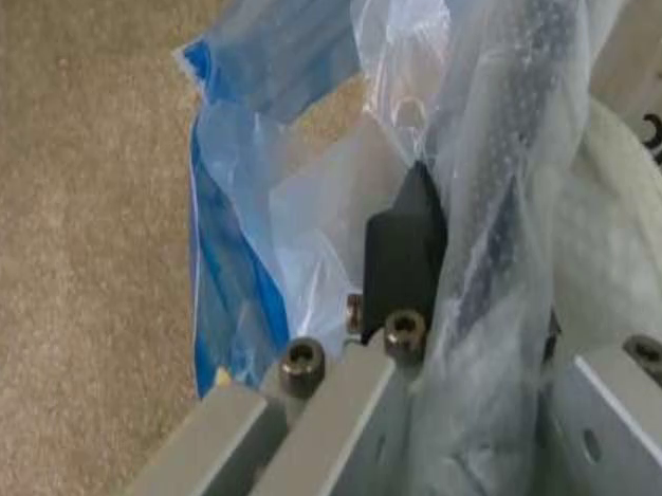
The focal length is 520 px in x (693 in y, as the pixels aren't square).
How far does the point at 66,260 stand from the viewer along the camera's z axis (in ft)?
1.556

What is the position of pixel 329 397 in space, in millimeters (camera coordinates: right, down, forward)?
(0, 18, 85)

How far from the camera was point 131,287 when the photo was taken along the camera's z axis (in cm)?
46.9

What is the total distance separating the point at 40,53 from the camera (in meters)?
0.524

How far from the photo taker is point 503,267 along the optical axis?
0.098 m

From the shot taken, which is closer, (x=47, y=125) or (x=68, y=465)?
(x=68, y=465)

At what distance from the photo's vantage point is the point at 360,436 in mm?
79

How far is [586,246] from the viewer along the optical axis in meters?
0.114

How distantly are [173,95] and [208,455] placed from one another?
0.477 m

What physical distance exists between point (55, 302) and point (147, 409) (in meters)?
0.107

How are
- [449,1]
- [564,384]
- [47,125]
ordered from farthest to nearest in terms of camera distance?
[47,125]
[449,1]
[564,384]

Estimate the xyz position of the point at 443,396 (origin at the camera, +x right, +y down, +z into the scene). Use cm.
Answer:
(2.1, 2.1, 9.6)

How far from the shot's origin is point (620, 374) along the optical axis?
3.20 inches

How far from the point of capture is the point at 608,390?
0.079 metres

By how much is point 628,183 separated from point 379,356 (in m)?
0.068

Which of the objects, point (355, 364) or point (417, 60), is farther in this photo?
point (417, 60)

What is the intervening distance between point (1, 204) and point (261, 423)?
0.491 meters

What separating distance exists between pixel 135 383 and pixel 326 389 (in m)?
0.402

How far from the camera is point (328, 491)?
7.1 centimetres

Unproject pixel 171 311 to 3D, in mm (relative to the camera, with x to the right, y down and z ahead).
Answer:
(-135, 40, 464)

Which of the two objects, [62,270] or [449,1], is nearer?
[449,1]

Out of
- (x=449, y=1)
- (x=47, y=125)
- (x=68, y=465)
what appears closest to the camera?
(x=449, y=1)

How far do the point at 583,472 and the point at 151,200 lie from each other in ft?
1.497
